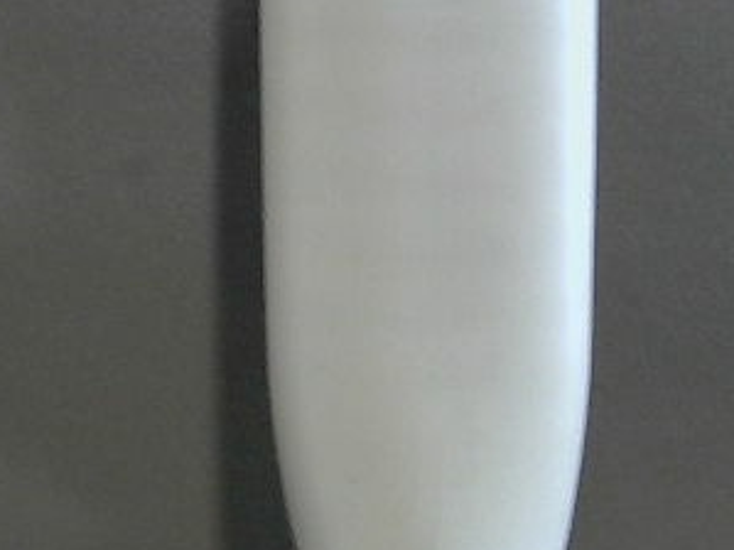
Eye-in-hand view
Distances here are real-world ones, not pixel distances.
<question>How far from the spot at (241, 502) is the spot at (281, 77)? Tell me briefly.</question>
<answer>Straight line: 4.7 inches.</answer>
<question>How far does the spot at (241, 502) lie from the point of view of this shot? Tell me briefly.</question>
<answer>8.7 inches or so.</answer>
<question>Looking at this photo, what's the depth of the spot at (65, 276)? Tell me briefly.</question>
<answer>I'd estimate 8.4 inches.</answer>
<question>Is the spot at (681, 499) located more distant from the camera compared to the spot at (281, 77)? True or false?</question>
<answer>true</answer>
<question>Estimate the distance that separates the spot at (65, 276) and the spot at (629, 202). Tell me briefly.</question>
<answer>Straight line: 4.3 inches.</answer>
